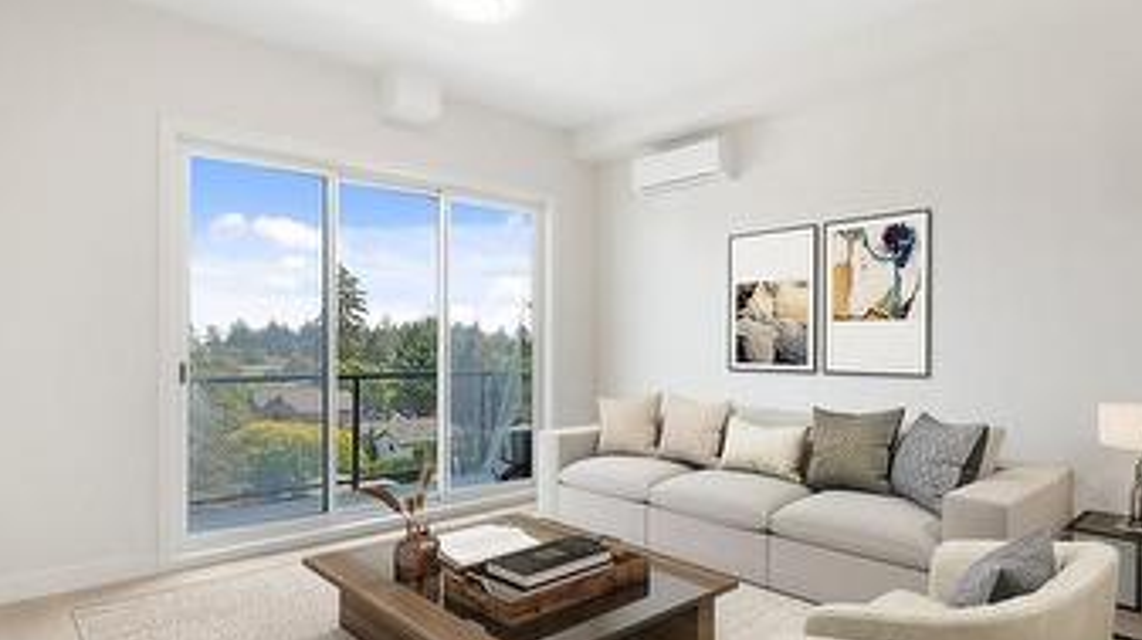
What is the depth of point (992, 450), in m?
3.32
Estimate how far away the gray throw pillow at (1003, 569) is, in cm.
174.4
